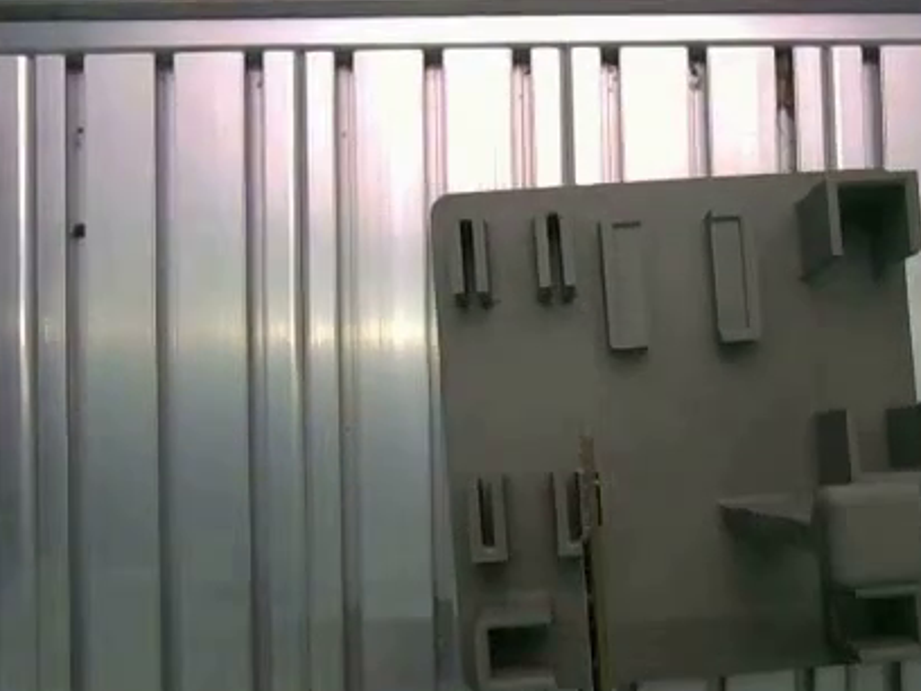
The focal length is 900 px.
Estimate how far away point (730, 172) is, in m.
0.400
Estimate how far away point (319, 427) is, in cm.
39.1
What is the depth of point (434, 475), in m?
0.391
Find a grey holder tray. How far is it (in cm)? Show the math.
Pixel: (709, 324)
Opposite edges: (674, 182), (708, 675)
Size in pixels = √((708 - 674)² + (675 - 182)²) = 494 px
Actual size ≈ 21.5 cm
Depth = focal length · actual size / size in pixels = 900 · 21.5 / 494 = 39.2 cm
